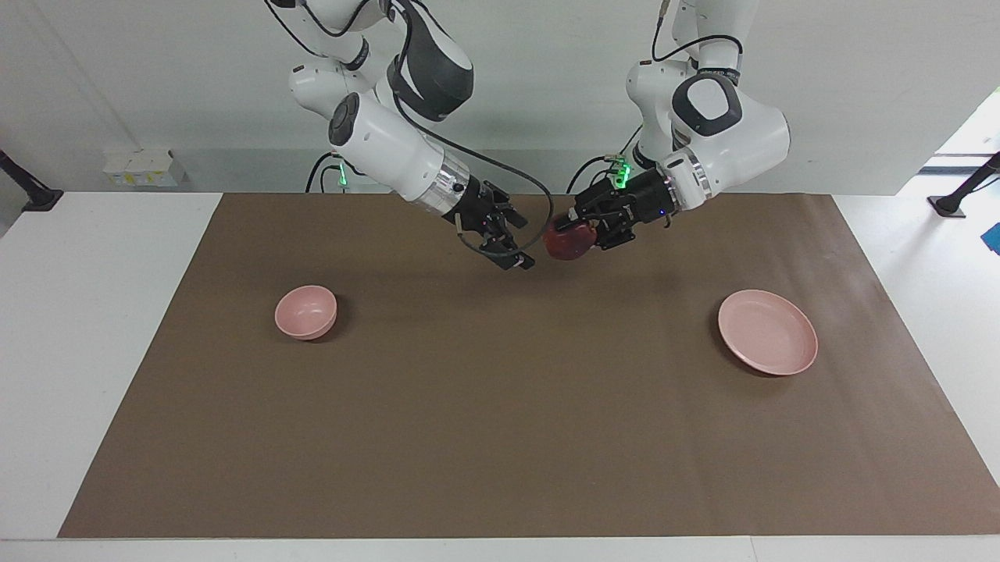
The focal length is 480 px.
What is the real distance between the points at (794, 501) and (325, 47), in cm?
124.4
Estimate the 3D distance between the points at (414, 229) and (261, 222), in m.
0.377
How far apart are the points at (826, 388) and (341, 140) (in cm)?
98.3
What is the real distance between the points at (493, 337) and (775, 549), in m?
0.598
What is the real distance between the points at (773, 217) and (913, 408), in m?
0.506
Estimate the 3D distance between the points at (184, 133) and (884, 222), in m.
2.289
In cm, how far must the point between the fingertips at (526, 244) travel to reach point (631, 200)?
17.8
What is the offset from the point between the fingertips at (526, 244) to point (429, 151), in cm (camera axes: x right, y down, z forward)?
-13.5, -10.9, -16.5
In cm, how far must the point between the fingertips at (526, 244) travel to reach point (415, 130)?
26.8
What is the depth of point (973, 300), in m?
1.074
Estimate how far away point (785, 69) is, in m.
1.666
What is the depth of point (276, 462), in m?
0.841
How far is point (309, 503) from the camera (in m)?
0.803
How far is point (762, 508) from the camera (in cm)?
80.6
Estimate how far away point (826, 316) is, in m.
1.034
